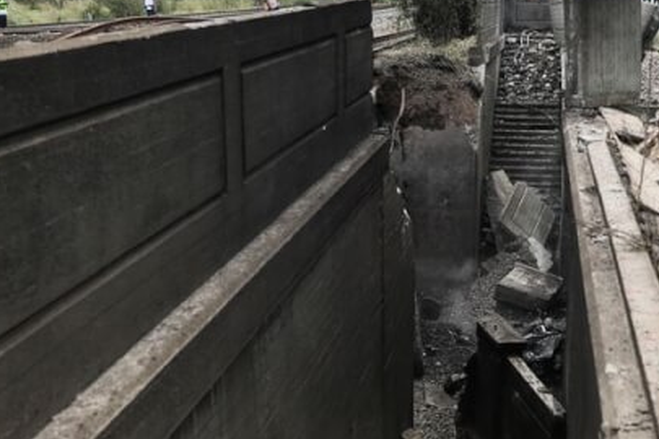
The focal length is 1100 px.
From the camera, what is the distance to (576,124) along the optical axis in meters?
12.3

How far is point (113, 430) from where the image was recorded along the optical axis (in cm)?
395

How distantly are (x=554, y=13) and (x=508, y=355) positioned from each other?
1293 cm

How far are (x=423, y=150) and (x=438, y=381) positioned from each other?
3172 mm

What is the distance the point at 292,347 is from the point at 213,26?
2.02 m

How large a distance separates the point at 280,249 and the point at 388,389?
445cm

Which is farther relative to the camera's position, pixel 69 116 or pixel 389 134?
pixel 389 134

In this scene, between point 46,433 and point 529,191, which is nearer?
point 46,433

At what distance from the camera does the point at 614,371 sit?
4608 mm

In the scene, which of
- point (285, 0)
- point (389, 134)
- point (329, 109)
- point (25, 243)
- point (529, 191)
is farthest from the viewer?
point (285, 0)

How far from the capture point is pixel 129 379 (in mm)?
4311

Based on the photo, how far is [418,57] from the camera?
16.1m

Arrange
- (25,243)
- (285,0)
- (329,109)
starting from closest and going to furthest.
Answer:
1. (25,243)
2. (329,109)
3. (285,0)

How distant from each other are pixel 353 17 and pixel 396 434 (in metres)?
4.07

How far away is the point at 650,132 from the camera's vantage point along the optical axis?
11.4 metres

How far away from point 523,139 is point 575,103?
2.76 m

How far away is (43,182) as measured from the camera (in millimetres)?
3885

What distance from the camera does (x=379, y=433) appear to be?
999 cm

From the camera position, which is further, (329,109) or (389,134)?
(389,134)

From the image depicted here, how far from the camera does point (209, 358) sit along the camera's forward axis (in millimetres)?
5015

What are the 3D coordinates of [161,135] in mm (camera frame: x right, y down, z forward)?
(-740, -368, 5038)

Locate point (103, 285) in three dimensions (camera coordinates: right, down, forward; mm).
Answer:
(-870, 258, 4348)

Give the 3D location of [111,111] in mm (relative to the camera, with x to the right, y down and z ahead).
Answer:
(-852, -421, 4482)
